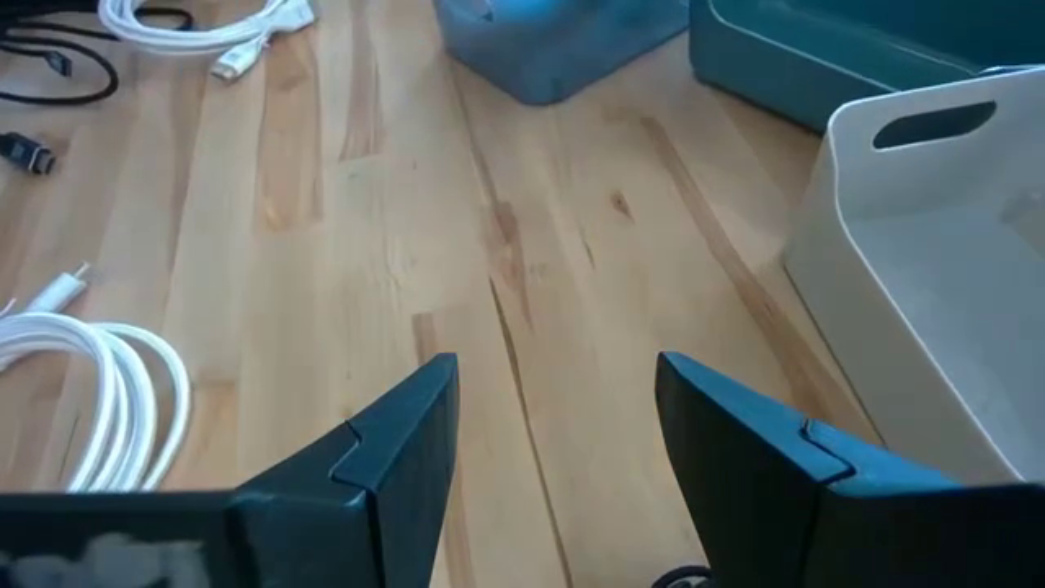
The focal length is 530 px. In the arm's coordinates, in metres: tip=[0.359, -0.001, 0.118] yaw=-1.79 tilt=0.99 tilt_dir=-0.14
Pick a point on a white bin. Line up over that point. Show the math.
White bin: at (916, 250)
Spot straight below the gripper: (584, 522)
Gap right in the picture ≈ 0.181 m
Gap up in the picture ≈ 0.127 m
Picture right, in the arm's axes = (cos(yaw), sin(yaw)) = (cos(-1.79), sin(-1.79)) = (-0.217, -0.976)
Picture up, in the arm's axes = (-sin(yaw), cos(yaw)) = (0.976, -0.217)
Move = gap right × picture right + gap up × picture up = 0.181 × (-0.217, -0.976) + 0.127 × (0.976, -0.217) = (0.085, -0.204) m
Target = tip + move = (0.359, -0.001) + (0.085, -0.204) = (0.444, -0.205) m
Length of the move = √(0.085² + (-0.204)²) = 0.221 m
Lined up already (within 0.02 m)? 0.221 ≥ 0.02, so no
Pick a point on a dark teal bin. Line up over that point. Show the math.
Dark teal bin: at (938, 43)
Spot straight below the gripper: (584, 522)
Gap right in the picture ≈ 0.258 m
Gap up in the picture ≈ 0.292 m
Picture right, in the arm's axes = (cos(yaw), sin(yaw)) = (cos(-1.79), sin(-1.79)) = (-0.217, -0.976)
Picture up, in the arm's axes = (-sin(yaw), cos(yaw)) = (0.976, -0.217)
Move = gap right × picture right + gap up × picture up = 0.258 × (-0.217, -0.976) + 0.292 × (0.976, -0.217) = (0.229, -0.315) m
Target = tip + move = (0.359, -0.001) + (0.229, -0.315) = (0.588, -0.316) m
Length of the move = √(0.229² + (-0.315)²) = 0.389 m
Lined up already (within 0.02 m)? 0.389 ≥ 0.02, so no
